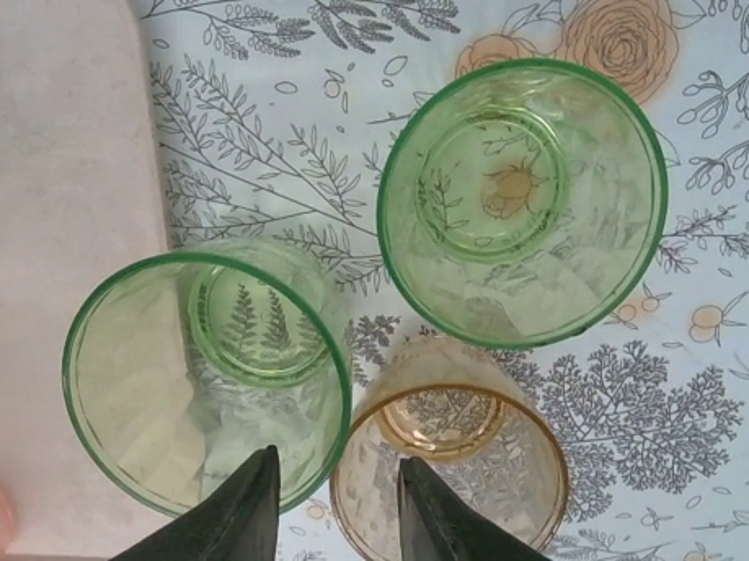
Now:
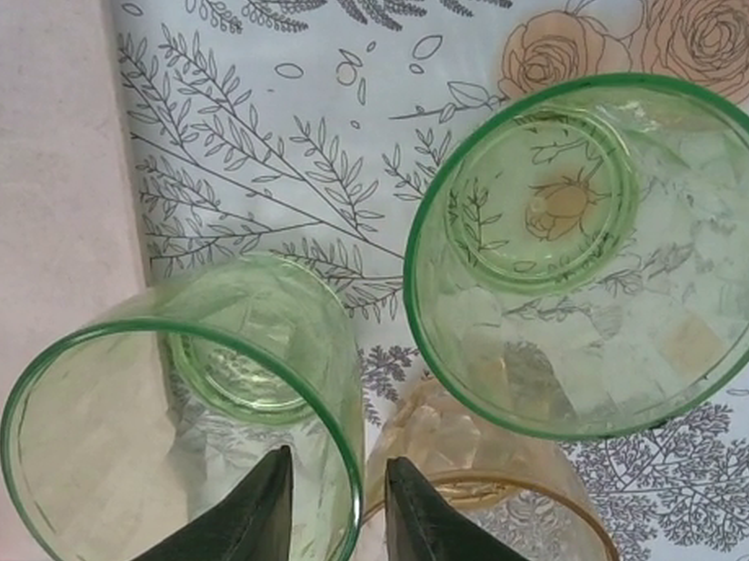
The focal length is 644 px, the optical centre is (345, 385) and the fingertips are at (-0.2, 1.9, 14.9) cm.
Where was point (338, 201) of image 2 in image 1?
[328, 192]
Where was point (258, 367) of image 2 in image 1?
[264, 339]
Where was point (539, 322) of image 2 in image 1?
[499, 286]
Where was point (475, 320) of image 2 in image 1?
[447, 288]
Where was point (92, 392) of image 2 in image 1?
[121, 361]
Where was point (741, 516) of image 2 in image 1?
[687, 459]
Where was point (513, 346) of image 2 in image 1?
[480, 309]
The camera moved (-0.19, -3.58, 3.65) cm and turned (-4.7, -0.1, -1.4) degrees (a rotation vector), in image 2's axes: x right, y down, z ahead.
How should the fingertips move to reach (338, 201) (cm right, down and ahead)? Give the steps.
Match in image 1: (328, 192)
Lens distortion: small
Corrected for the turn = (328, 192) rotated by (4.7, 0.1, 1.4) degrees = (334, 132)
Shift in y = 132 - 201 = -69 px
Pixels from centre = 132 - 385 = -253 px
Depth = (focal length * move down - pixels from centre * move ahead) / shift = (644 * (-3.58) - (-253) * 3.65) / (-69) = (-2305.52 - (-923.45)) / (-69) = -1382.07 / (-69) = 20.0 cm
Right of the camera = (x - centre x) * depth / focal length = (338 - 345) * 20.0 / 644 = -0.2 cm
Down from the camera = (y - centre y) * depth / focal length = (201 - 385) * 20.0 / 644 = -5.7 cm
From the fingertips = (right, down, depth) - fingertips = (-0.2, -5.7, 20.0) - (-0.2, 1.9, 14.9) = (0.0, -7.6, 5.1) cm
If I closed now, would that point be between the fingertips? no
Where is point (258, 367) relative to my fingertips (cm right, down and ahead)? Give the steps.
Match in image 1: (264, 339)
Lens distortion: small
Corrected for the turn = (264, 339) rotated by (4.7, 0.1, 1.4) degrees = (266, 284)
Shift in y = 284 - 367 = -83 px
Pixels from centre = 284 - 385 = -101 px
Depth = (focal length * move down - pixels from centre * move ahead) / shift = (644 * (-3.58) - (-101) * 3.65) / (-83) = (-2305.52 - (-368.65)) / (-83) = -1936.87 / (-83) = 23.3 cm
Right of the camera = (x - centre x) * depth / focal length = (258 - 345) * 23.3 / 644 = -3.1 cm
Down from the camera = (y - centre y) * depth / focal length = (367 - 385) * 23.3 / 644 = -0.7 cm
From the fingertips = (right, down, depth) - fingertips = (-3.1, -0.7, 23.3) - (-0.2, 1.9, 14.9) = (-2.9, -2.6, 8.4) cm
If I closed now, would that point be between the fingertips? no
